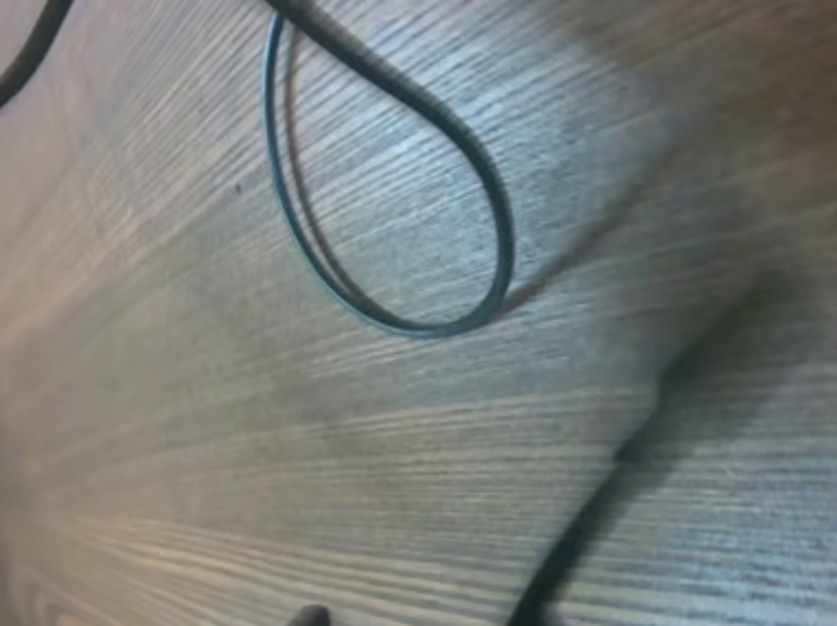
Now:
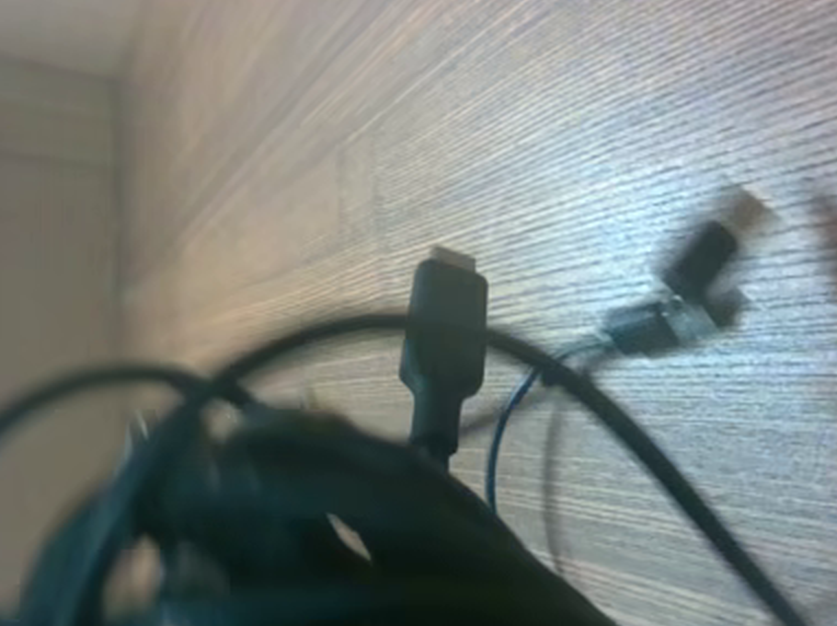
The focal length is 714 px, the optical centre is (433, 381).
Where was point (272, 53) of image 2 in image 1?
out of view
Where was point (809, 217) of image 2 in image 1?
out of view
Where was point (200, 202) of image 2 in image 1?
out of view
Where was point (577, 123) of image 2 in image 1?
out of view
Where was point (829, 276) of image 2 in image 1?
out of view
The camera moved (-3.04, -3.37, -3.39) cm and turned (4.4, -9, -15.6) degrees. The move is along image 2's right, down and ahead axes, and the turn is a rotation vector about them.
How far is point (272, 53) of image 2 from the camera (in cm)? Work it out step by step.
Match in image 1: out of view, so can't triangulate
Depth by eye ≈ 43.4 cm
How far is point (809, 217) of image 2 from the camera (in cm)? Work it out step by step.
Match in image 1: out of view, so can't triangulate
Depth by eye ≈ 16.4 cm
